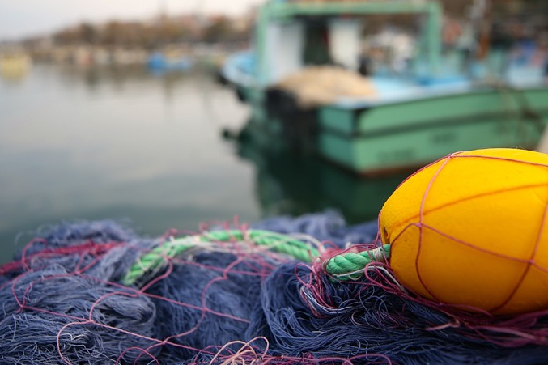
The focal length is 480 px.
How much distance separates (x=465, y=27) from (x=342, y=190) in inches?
668

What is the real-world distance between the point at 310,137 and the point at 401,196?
782 cm

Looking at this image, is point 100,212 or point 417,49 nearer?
point 100,212

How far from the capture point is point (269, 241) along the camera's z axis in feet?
9.64

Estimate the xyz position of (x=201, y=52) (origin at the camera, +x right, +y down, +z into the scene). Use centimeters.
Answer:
(-1126, -2027, 7346)

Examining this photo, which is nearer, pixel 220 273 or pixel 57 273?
pixel 57 273

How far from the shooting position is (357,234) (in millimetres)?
3649

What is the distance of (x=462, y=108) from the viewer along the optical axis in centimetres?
761

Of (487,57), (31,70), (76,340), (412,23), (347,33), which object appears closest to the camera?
(76,340)

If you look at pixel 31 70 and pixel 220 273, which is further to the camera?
pixel 31 70

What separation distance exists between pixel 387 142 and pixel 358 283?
627cm

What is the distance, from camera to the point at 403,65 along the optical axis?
54.1 feet

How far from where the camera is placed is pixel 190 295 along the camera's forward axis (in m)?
2.54

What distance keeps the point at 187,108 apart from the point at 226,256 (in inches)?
678

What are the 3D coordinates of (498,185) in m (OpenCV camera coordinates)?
(0.71, 0.01, 1.54)

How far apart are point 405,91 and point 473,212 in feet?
30.0

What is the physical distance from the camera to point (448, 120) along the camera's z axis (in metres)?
7.70

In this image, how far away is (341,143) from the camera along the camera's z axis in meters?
8.47

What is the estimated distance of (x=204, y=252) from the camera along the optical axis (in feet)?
9.53

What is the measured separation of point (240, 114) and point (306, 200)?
9986mm

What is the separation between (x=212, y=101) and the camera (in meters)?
21.9

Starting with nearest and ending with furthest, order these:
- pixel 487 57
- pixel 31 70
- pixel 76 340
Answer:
pixel 76 340, pixel 487 57, pixel 31 70

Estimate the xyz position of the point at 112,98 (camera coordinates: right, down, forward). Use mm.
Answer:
(-7911, -4178, 23558)
